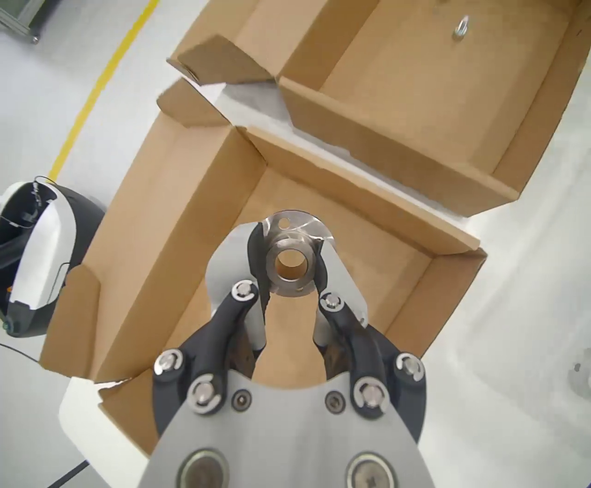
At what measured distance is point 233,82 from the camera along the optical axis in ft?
0.853

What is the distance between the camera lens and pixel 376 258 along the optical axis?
222 mm

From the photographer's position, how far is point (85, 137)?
1.276 meters

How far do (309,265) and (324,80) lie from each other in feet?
0.763

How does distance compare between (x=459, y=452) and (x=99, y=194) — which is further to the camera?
(x=99, y=194)

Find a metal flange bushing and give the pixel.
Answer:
[291,260]

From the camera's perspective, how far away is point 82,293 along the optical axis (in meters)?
0.325

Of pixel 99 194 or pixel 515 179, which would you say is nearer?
pixel 515 179

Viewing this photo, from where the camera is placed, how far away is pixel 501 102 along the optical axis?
0.675 feet

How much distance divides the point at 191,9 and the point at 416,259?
1817mm

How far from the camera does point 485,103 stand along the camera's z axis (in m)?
0.209

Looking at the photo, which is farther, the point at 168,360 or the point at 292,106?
the point at 292,106

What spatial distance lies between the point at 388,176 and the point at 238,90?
0.706 ft

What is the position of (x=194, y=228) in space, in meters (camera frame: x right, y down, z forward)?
(-0.096, -0.019, 0.225)

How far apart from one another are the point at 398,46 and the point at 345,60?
60mm

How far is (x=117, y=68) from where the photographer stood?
125.3 cm

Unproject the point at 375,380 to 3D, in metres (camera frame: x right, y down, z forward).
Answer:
(0.024, 0.037, 0.060)

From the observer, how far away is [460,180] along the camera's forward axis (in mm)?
161
